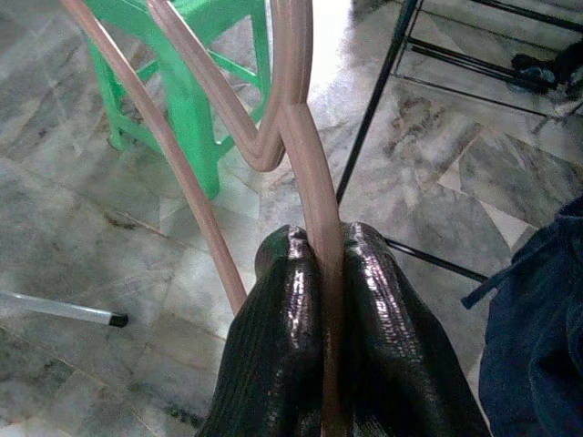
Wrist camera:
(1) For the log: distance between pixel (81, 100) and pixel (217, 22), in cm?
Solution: It comes to 59.5 centimeters.
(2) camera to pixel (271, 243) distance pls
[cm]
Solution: It's roughly 8.1 centimeters from the lens.
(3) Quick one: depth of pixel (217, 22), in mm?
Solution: Pixel (217, 22) sits about 621 millimeters away.
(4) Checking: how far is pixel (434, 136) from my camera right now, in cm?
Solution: It's roughly 108.5 centimeters from the lens.
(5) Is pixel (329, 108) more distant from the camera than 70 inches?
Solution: No
